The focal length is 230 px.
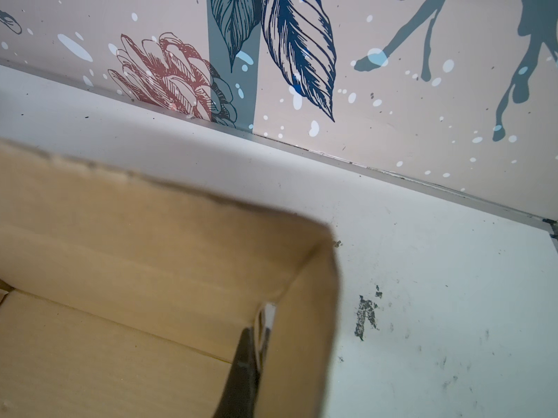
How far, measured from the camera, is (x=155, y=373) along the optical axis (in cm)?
20.8

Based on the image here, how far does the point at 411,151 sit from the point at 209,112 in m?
0.373

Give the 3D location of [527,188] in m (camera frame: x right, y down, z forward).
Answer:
(0.401, -0.032, 0.423)

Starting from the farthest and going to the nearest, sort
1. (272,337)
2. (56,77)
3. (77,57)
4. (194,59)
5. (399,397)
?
(56,77), (77,57), (194,59), (399,397), (272,337)

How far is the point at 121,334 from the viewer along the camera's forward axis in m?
0.214

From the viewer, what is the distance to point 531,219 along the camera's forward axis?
17.45 inches

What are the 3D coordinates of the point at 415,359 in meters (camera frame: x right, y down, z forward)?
(0.149, 0.156, 0.279)

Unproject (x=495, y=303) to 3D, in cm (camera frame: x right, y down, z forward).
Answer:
(27.7, 11.4, 33.4)

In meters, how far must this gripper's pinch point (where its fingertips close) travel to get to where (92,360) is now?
0.213

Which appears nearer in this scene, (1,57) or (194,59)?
(194,59)

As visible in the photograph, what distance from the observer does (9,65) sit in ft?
1.473

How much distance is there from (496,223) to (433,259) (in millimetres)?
147

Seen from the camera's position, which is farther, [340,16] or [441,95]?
[441,95]

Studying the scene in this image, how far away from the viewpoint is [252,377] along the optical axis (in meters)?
0.070

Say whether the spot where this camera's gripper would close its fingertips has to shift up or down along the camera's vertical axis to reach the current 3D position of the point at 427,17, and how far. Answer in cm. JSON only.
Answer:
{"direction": "up", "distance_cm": 26.3}

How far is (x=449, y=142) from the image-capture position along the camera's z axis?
1.308 ft

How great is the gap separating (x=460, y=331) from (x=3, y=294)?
501 millimetres

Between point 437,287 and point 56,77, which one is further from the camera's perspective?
point 56,77

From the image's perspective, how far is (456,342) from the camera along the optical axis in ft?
0.975

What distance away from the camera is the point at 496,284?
0.349m

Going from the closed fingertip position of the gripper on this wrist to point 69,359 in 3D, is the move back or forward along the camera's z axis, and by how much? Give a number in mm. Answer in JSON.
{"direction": "forward", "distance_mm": 106}

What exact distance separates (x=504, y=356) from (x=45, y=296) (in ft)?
1.644

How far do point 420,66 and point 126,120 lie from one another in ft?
1.536

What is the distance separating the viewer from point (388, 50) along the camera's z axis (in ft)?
1.070

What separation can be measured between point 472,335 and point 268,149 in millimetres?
362

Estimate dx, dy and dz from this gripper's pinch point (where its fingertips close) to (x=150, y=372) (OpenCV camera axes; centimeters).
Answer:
(-10.8, 9.2, 11.3)

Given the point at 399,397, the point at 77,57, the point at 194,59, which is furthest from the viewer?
the point at 77,57
